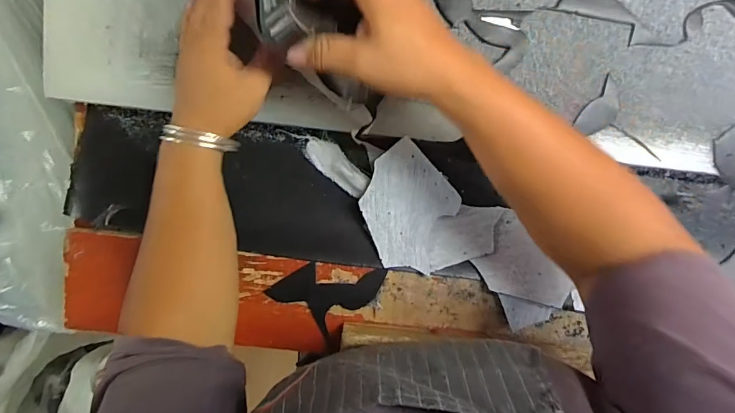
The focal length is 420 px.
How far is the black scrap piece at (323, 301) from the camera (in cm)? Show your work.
Opposite edges: (387, 270), (324, 340)
Physical size: about 10.0 cm
Apparent size = sqrt((387 - 324)^2 + (340 - 270)^2) = 94 px
Depth = focal length * physical size / apparent size = 420 * 10.0 / 94 = 44.7 cm
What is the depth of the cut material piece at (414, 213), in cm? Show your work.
Opposite edges: (429, 160), (382, 264)
Physical size: about 11.8 cm
Apparent size = sqrt((429 - 382)^2 + (264 - 160)^2) = 114 px
Depth = focal length * physical size / apparent size = 420 * 11.8 / 114 = 43.5 cm
